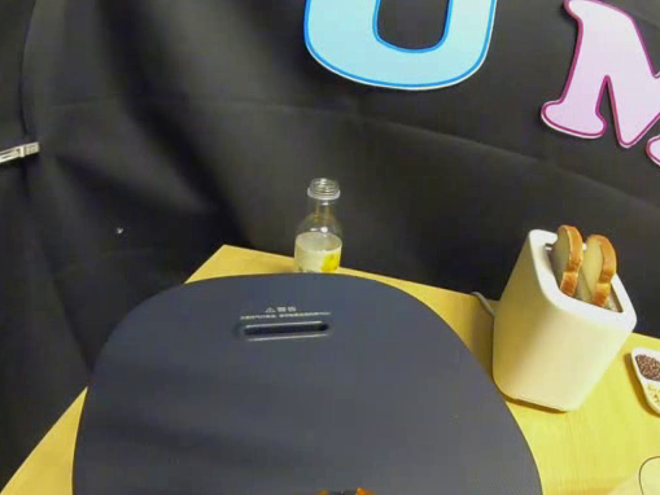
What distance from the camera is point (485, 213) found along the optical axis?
65.1cm

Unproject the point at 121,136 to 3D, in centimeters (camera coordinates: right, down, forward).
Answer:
(-36.6, -24.0, 65.5)

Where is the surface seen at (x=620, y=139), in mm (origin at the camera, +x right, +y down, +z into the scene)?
(478, -235, 555)

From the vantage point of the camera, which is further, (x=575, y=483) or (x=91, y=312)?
(x=91, y=312)

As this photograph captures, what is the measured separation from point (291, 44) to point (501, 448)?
653mm

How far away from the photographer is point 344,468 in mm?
155

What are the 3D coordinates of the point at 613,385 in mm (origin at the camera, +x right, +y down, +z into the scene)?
(425, 210, 479)

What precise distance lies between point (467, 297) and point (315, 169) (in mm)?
343

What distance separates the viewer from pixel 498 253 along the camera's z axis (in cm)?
67.3

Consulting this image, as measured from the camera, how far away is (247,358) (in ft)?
0.688

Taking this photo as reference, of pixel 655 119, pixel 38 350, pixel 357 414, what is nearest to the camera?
pixel 357 414

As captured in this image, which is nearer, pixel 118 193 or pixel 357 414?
pixel 357 414

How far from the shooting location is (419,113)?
1.986 feet

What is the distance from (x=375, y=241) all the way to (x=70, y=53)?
0.697 m

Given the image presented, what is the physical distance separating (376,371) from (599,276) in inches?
13.19

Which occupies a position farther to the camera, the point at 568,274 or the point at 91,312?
the point at 91,312

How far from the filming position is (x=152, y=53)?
58.5cm

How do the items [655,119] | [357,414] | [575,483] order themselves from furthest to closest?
[655,119], [575,483], [357,414]

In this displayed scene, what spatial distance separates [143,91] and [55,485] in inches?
26.00

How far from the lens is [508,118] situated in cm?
58.6

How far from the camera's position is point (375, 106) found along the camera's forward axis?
2.006 feet

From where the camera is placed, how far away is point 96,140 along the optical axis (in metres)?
0.648

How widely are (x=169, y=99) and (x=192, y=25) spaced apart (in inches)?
5.95
